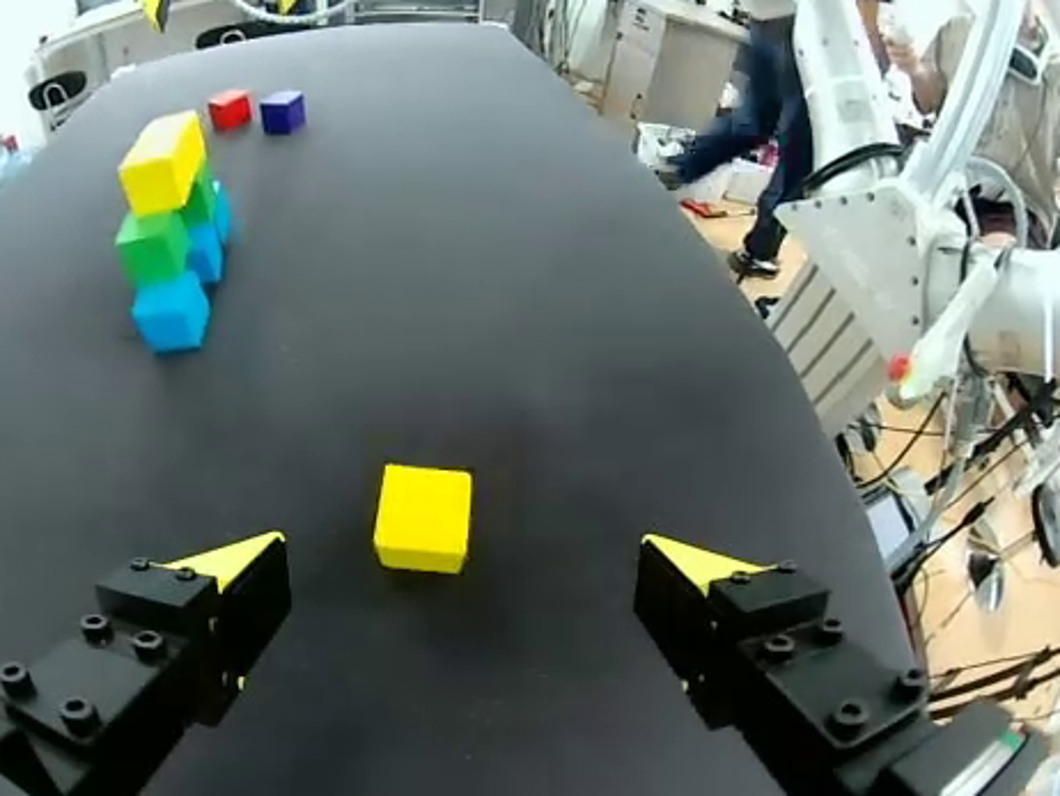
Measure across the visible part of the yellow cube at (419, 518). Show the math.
Physical size ≈ 3.0 cm
Endpoints: (376, 514), (465, 523)
Size in the image = √((465 - 376)² + (523 - 514)²) = 89 px
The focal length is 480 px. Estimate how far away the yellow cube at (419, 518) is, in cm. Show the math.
Depth = focal length · physical size / size in the image = 480 · 3.0 / 89 = 16.2 cm
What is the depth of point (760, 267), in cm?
151.0
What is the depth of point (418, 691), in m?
0.143
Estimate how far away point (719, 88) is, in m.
1.644
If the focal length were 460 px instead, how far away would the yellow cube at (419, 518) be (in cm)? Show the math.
Depth = focal length · physical size / size in the image = 460 · 3.0 / 89 = 15.5 cm
